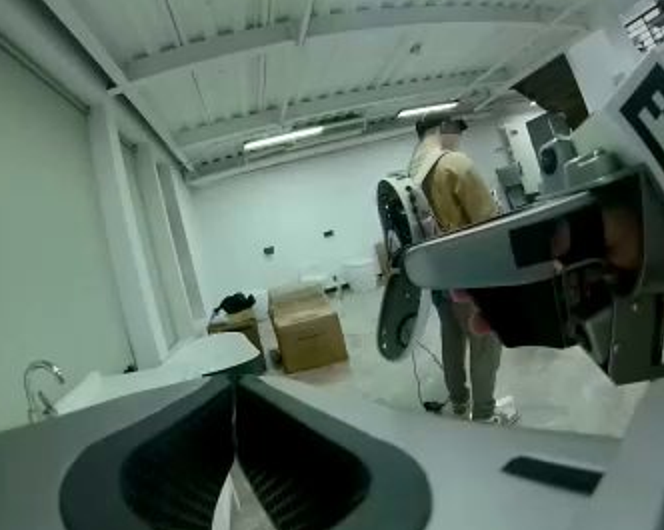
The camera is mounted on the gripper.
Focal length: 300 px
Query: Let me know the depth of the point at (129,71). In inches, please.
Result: ~65.8 in
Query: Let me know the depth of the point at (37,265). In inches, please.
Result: ~35.2 in
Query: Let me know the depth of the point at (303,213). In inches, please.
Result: ~182.0 in
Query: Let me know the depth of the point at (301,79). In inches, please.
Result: ~122.3 in
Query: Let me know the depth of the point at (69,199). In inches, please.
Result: ~48.9 in
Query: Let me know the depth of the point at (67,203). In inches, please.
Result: ~47.8 in
